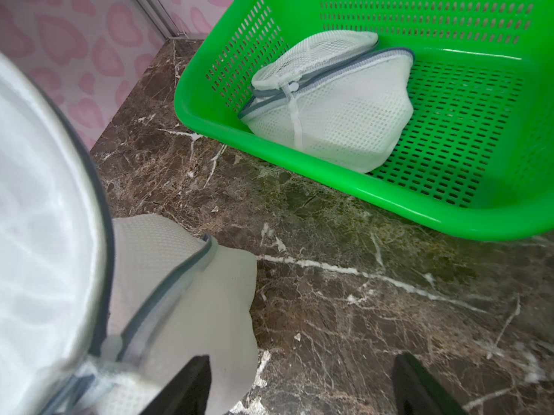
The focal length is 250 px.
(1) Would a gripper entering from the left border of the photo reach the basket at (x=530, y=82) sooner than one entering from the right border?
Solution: No.
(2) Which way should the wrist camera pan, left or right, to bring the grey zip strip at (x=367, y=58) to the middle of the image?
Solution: Right.
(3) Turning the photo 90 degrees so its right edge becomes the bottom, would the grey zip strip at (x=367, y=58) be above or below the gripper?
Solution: Below.
